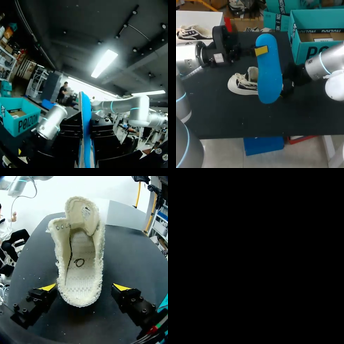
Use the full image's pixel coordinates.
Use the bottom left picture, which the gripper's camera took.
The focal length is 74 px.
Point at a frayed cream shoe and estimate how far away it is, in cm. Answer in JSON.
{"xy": [79, 246], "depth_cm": 20.5}
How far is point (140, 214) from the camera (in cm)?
29.1
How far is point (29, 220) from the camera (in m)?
1.072
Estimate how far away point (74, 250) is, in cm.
19.2
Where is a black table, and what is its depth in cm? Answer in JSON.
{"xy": [129, 256], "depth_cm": 20.1}
